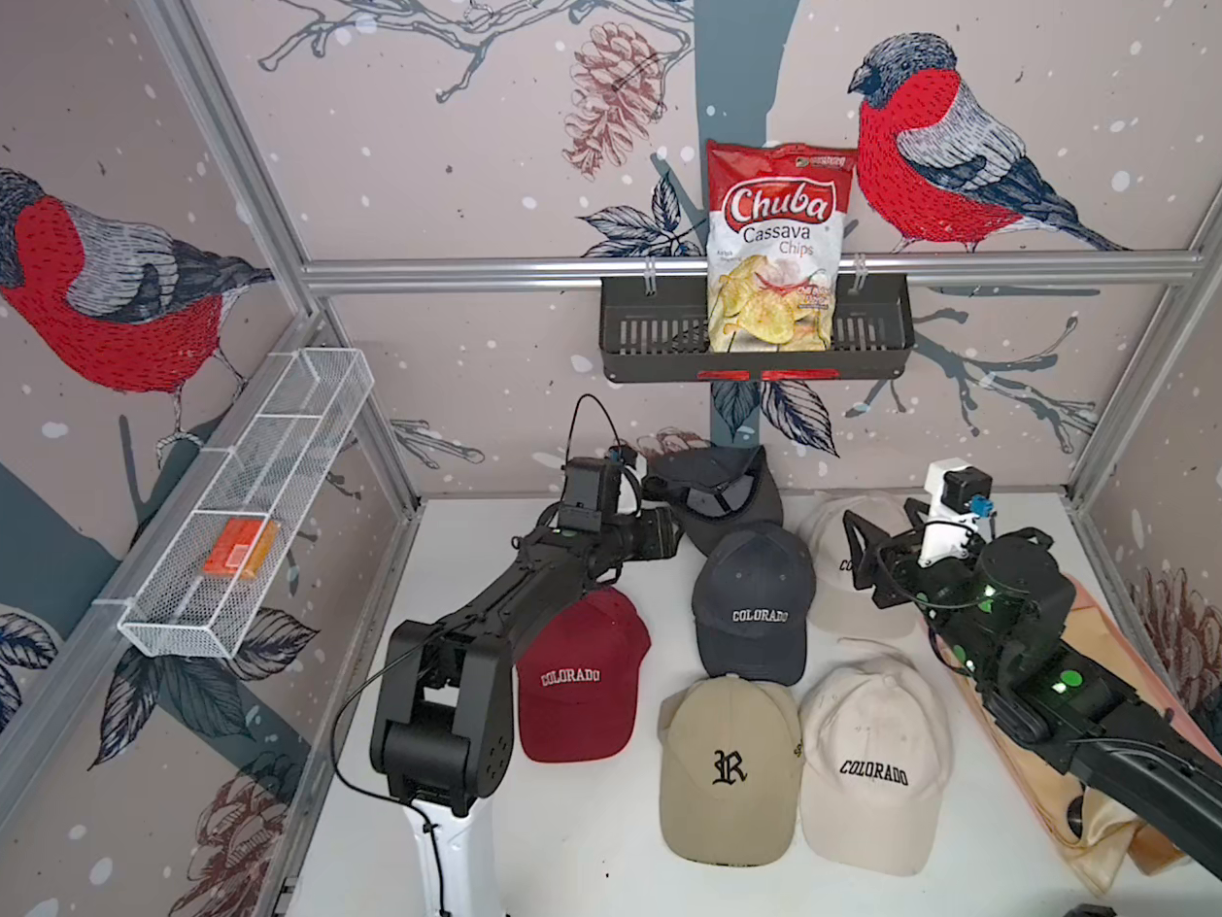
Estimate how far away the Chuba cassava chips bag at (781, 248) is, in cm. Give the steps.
Physical size ≈ 25.0 cm
Edges: (781, 143), (781, 354)
Apparent size = 354 - 143 = 211 px
Focal length ≈ 710 px
Distance = focal length × physical size / apparent size = 710 × 25.0 / 211 = 84.1 cm
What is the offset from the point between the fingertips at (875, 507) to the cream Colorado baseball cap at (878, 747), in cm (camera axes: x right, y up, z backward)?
3.7, -28.3, -14.3
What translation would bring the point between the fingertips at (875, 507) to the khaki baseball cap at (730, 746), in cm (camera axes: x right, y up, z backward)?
-14.3, -28.1, -13.9
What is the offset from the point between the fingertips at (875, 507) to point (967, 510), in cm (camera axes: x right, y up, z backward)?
4.3, -1.1, 13.8
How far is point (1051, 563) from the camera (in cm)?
53.4
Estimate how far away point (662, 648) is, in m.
1.019
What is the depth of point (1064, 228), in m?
0.944
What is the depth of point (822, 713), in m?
0.913
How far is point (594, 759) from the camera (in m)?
0.912
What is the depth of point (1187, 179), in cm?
88.3
